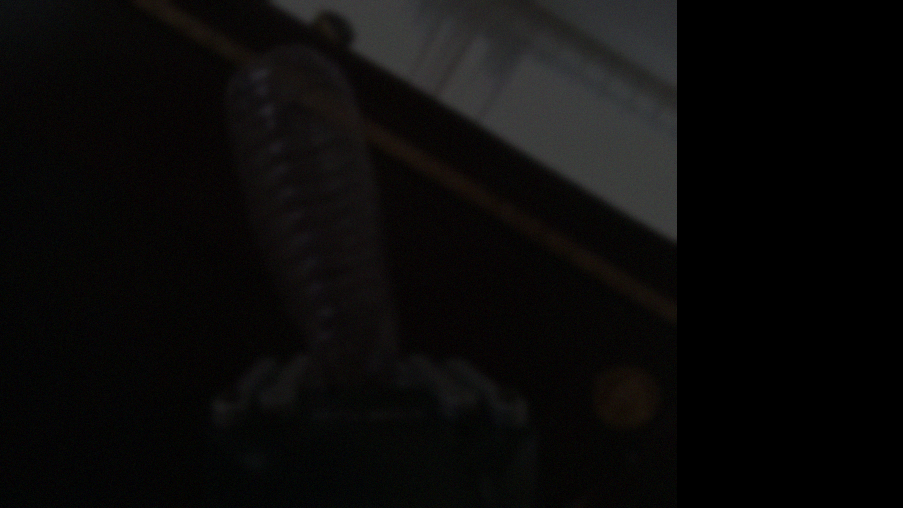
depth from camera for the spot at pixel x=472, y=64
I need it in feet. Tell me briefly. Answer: The camera sees the spot at pixel x=472, y=64 at a depth of 4.7 ft.
